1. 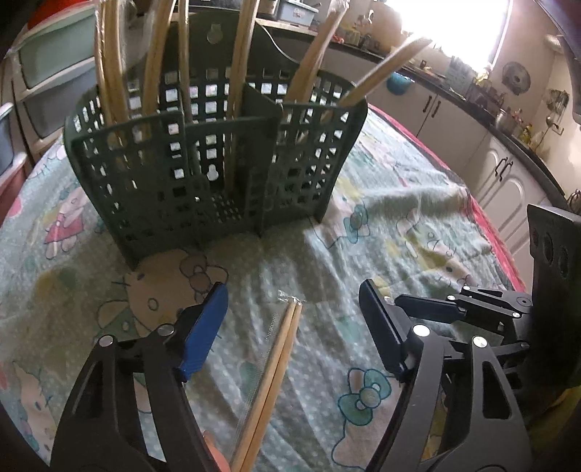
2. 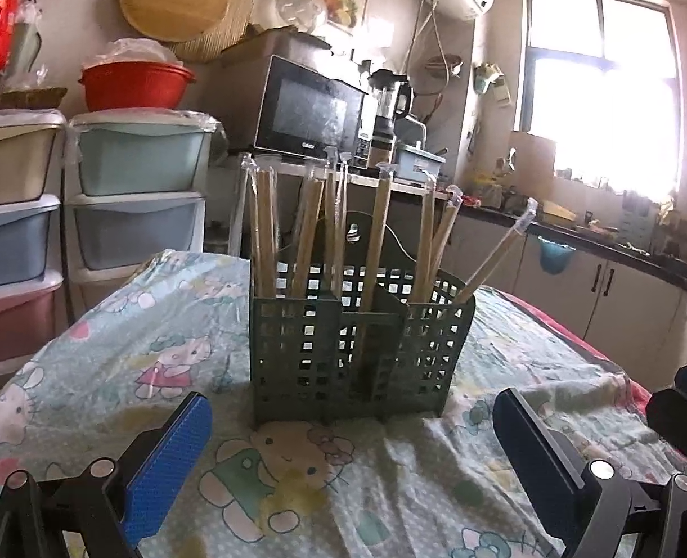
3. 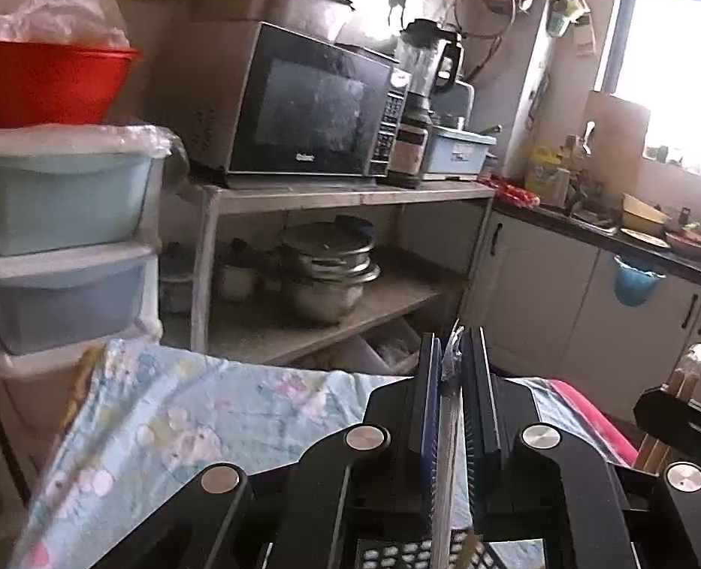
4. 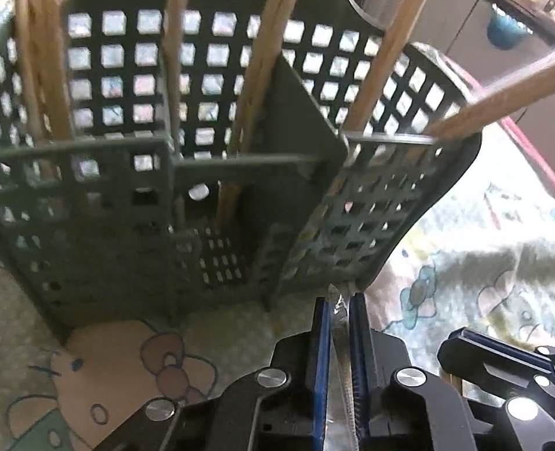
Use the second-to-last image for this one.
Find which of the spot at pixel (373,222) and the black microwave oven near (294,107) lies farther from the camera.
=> Between the spot at pixel (373,222) and the black microwave oven near (294,107), the object deeper in the scene is the spot at pixel (373,222).
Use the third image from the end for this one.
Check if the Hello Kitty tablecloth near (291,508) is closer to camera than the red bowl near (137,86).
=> yes
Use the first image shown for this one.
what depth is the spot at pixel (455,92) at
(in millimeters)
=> The spot at pixel (455,92) sits 1126 millimetres from the camera.
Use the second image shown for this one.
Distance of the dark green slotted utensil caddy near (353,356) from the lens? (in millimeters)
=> In camera coordinates, the dark green slotted utensil caddy near (353,356) has a depth of 254 millimetres.
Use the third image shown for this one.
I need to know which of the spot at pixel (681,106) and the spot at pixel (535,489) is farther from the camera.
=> Of the spot at pixel (681,106) and the spot at pixel (535,489), the one with the larger depth is the spot at pixel (681,106).
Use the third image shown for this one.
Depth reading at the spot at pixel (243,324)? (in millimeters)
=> The z-distance from the camera to the spot at pixel (243,324) is 1048 millimetres.
